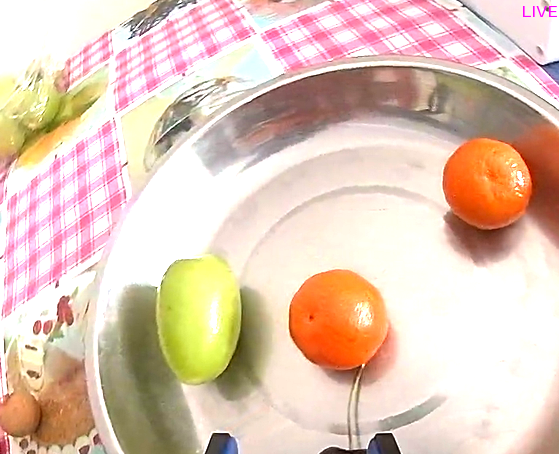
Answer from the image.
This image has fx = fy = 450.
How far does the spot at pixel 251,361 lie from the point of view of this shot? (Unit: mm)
About 186 mm.

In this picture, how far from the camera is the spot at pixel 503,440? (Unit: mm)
About 133 mm.

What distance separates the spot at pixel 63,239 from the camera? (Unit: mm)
About 282 mm.

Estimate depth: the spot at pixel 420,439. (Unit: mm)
About 145 mm.

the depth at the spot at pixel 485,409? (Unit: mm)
About 142 mm.

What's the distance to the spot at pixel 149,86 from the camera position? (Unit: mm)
About 332 mm.

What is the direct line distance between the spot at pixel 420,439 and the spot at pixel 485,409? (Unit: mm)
About 27 mm.

